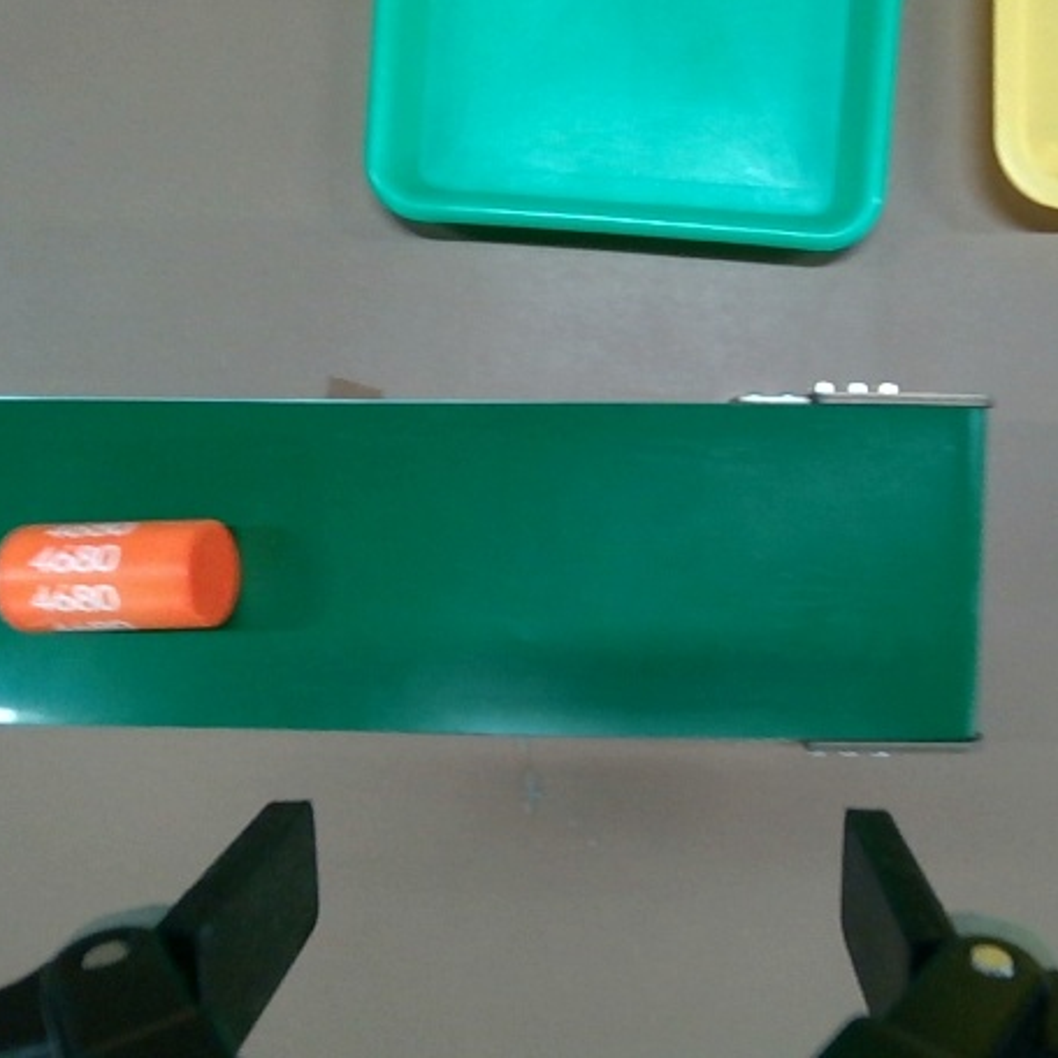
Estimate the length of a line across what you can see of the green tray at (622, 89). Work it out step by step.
Real size ≈ 25.1 cm
Opposite edges: (372, 74), (892, 99)
Size in the image = √((892 - 372)² + (99 - 74)²) = 521 px
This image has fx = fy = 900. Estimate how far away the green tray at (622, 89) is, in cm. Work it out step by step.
Distance = focal length × real size / size in the image = 900 × 25.1 / 521 = 43.4 cm
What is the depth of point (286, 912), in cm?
13.8
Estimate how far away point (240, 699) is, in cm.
40.2
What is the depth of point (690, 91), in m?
0.45
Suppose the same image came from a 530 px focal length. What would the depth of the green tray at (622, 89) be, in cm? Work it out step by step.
Distance = focal length × real size / size in the image = 530 × 25.1 / 521 = 25.5 cm
